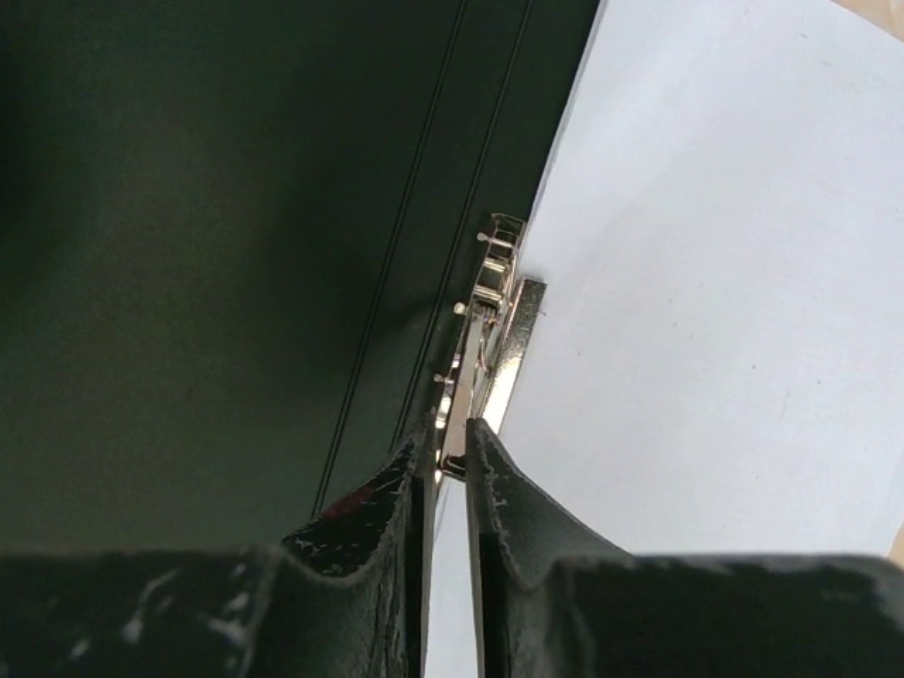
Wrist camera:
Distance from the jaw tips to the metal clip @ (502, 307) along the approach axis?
62 millimetres.
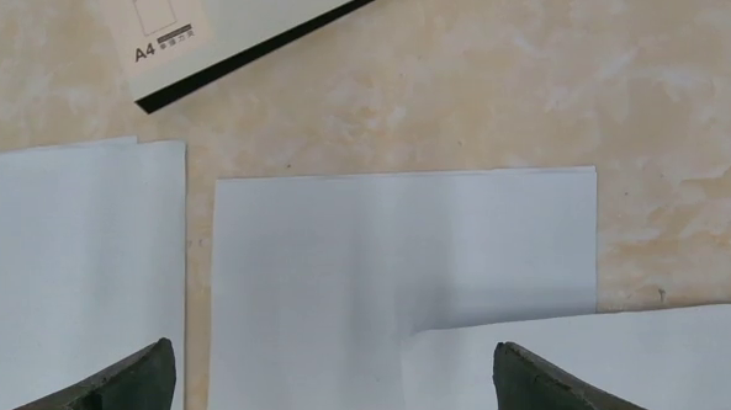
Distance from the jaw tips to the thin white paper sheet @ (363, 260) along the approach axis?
119 millimetres.
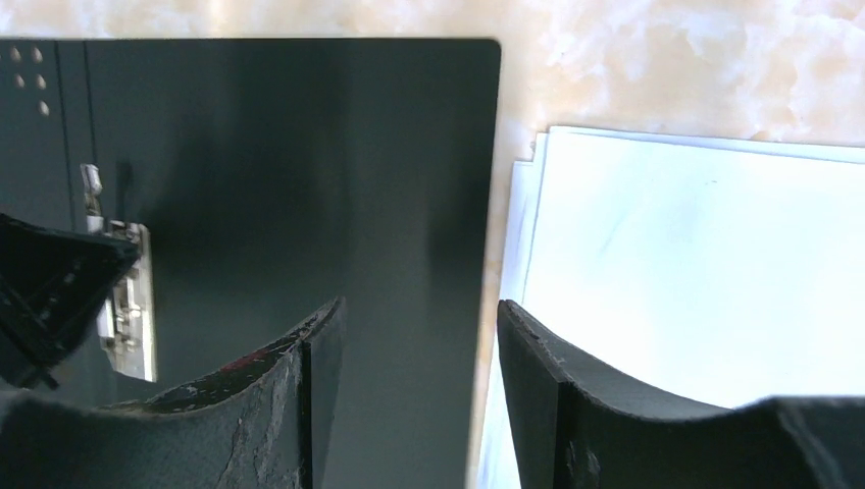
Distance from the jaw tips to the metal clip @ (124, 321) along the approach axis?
61 millimetres.
